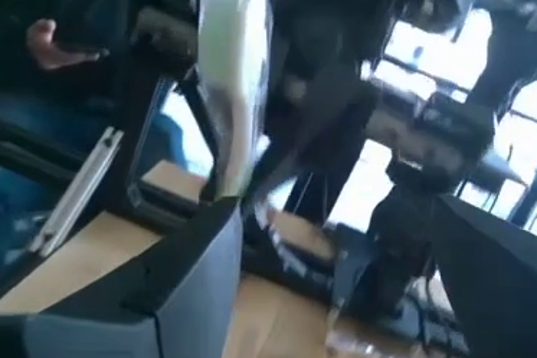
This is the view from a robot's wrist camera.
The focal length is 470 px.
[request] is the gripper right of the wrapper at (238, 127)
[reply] Yes.
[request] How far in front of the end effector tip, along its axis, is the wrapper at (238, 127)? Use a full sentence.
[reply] The approach-axis offset between the TCP and the wrapper at (238, 127) is 68 mm.
